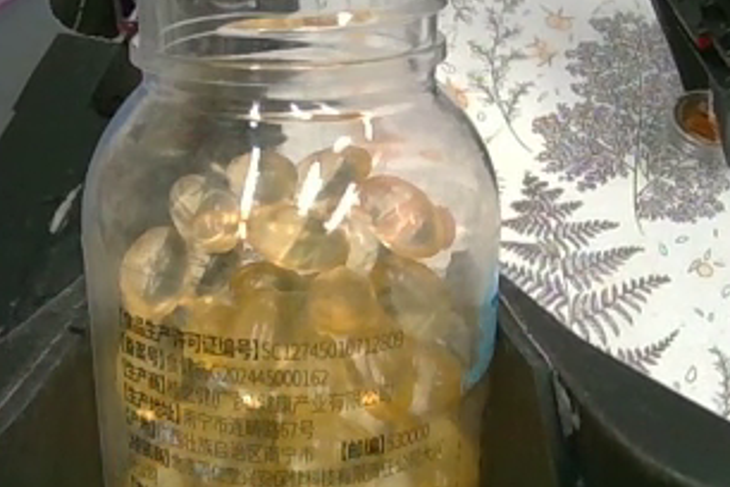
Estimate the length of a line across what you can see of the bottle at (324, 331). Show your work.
True size ≈ 4.7 cm
Edge pixels: (94, 331), (492, 331)
Size in the image = 492 - 94 = 398 px
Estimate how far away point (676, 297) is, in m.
0.45
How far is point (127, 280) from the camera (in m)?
0.10
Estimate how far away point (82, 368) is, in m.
0.11
